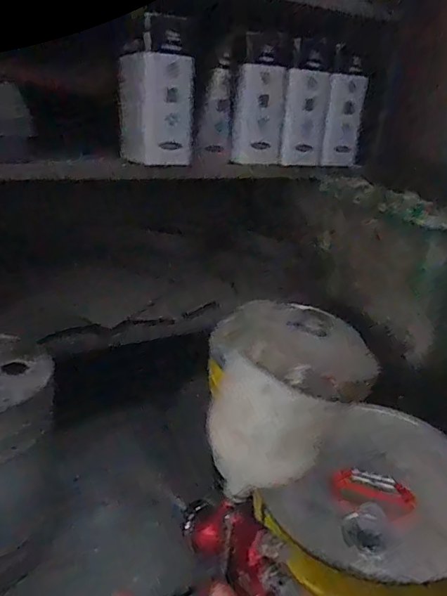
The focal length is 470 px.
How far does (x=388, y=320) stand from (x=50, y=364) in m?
0.648

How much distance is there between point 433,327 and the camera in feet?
2.690

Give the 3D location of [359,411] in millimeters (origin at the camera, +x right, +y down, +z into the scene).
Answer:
(181, 151, 631)

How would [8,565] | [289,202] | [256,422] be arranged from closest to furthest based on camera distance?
[256,422], [8,565], [289,202]

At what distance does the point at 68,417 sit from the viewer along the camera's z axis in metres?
0.899

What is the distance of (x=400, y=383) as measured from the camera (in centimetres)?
90.8

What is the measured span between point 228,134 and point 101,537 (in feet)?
2.764

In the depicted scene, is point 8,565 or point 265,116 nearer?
point 8,565

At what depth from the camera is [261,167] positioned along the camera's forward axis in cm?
107.1

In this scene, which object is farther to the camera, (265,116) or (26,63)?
(265,116)

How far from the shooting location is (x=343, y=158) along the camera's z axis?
111.1 centimetres

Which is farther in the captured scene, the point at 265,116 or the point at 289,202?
the point at 289,202

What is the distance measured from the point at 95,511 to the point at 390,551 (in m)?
0.589

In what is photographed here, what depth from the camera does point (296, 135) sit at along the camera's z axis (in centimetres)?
105.4

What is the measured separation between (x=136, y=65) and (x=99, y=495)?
0.805 metres

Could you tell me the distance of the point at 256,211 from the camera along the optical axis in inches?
45.03

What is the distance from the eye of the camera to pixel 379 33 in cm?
110.2

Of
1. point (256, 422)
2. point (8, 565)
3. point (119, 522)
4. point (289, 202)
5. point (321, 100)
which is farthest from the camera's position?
point (289, 202)

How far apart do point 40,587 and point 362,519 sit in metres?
0.593

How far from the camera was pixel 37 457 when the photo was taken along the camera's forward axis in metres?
0.856

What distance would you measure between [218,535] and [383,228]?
639mm

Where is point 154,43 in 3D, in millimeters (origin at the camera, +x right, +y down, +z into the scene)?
(-124, -459, 854)

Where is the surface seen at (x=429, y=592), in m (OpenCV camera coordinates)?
(0.192, 0.274, 0.441)
